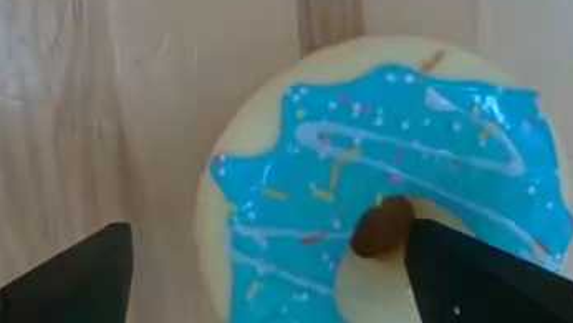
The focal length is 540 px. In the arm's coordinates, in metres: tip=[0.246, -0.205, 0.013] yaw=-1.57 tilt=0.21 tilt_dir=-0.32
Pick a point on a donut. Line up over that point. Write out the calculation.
Donut: at (298, 204)
Spot straight below the gripper: (276, 244)
Error right in the picture ≈ 0.004 m
Error up in the picture ≈ 0.009 m
Picture right, in the arm's axes = (cos(yaw), sin(yaw)) = (cos(-1.57), sin(-1.57)) = (0.001, -1.000)
Picture up, in the arm's axes = (-sin(yaw), cos(yaw)) = (1.000, 0.001)
Move = error right × picture right + error up × picture up = 0.004 × (0.001, -1.000) + 0.009 × (1.000, 0.001) = (0.009, -0.004) m
Target = tip + move = (0.246, -0.205) + (0.009, -0.004) = (0.255, -0.209) m
Length of the move = √(0.009² + (-0.004)²) = 0.010 m
Lined up to begin with (within 0.02 m)? 0.010 < 0.02, so yes
